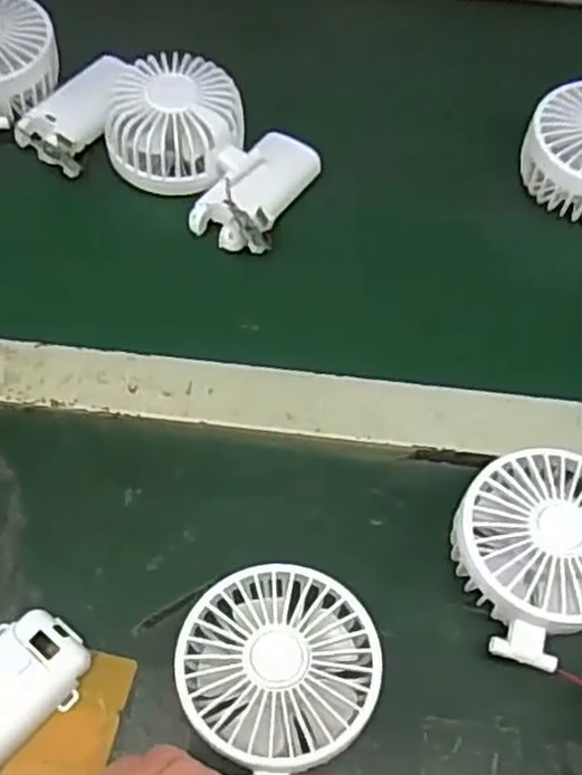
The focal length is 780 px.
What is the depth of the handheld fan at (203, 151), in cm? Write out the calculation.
Edge pixels: (117, 80), (287, 210)
Real size ≈ 13.4 cm
Apparent size = √((287 - 117)² + (210 - 80)²) = 214 px
Depth = focal length · real size / apparent size = 780 · 13.4 / 214 = 48.8 cm
